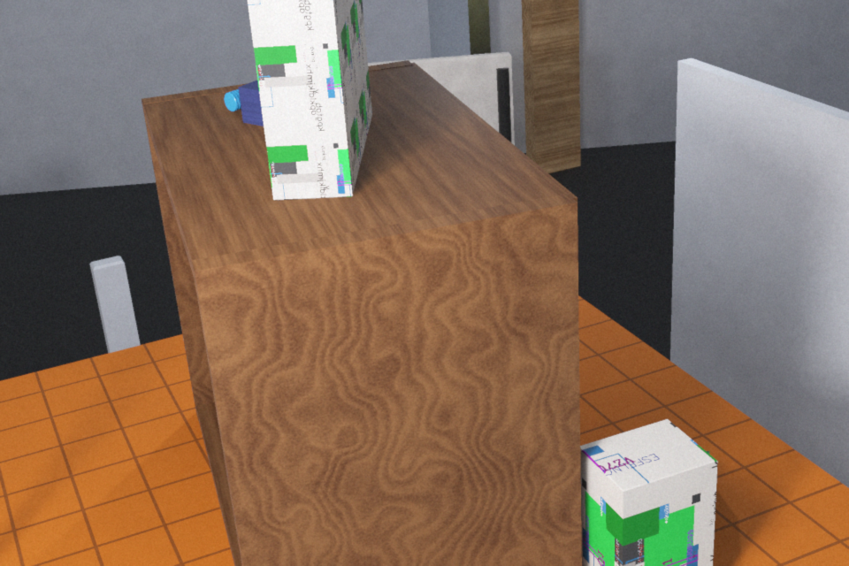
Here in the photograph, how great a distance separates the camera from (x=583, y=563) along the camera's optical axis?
88.0cm

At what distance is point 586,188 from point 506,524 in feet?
11.121

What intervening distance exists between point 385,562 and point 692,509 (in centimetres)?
21.6

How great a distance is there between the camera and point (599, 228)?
381.7cm

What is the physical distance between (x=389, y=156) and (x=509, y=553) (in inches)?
11.50

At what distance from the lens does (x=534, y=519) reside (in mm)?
828

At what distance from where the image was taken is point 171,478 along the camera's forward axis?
104.9 centimetres

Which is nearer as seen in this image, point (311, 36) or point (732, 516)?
point (311, 36)

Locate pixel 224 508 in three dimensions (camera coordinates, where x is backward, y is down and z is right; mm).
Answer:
(-976, 185, -165)

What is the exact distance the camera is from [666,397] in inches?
43.89

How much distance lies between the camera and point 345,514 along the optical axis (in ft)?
2.558

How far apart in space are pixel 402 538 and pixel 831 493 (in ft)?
1.255

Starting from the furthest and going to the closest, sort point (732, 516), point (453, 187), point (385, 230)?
point (732, 516) → point (453, 187) → point (385, 230)

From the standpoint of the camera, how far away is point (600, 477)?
81.8 cm

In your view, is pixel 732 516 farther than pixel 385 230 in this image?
Yes

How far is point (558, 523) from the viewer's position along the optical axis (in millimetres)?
836

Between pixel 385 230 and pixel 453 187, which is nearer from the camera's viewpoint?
pixel 385 230

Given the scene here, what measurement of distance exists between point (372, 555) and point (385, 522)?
0.027 m

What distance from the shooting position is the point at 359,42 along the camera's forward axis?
2.811 ft

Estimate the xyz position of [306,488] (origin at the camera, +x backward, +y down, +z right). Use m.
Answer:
(-0.763, 0.132, -0.076)

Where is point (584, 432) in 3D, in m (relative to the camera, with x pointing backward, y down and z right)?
(-1.071, 0.135, 0.144)

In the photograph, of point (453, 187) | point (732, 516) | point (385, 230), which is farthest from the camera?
point (732, 516)

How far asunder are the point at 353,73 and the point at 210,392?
1.409 feet
